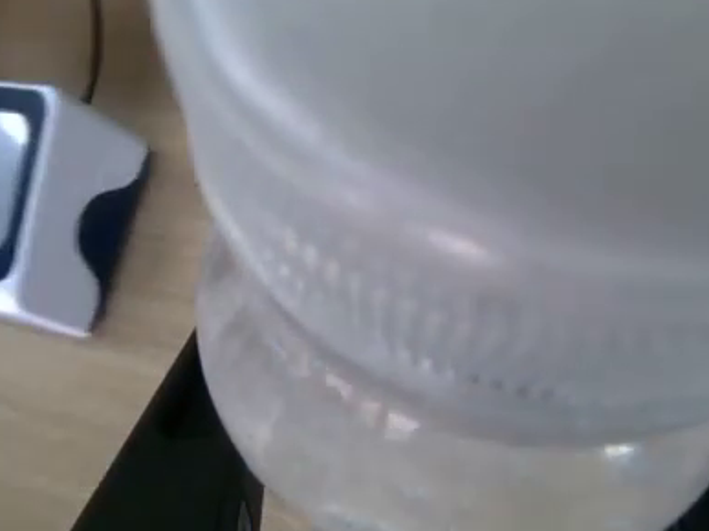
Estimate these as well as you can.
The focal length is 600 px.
1. How far would I have to move to get from the point at 116,70 to the point at 87,458 in a straight line (millimeters)?
Roughly 233 mm.
2. From the camera's point of view, which is nearer: the point at 52,487 or the point at 116,70?
The closer one is the point at 52,487.
3. Depth reading at the point at 101,110 (millimeters)?
The camera is 369 mm from the point at 101,110.
4. How much further from the lens than the point at 185,246 is the point at 87,26 (millimeters)?
Close to 77 mm.
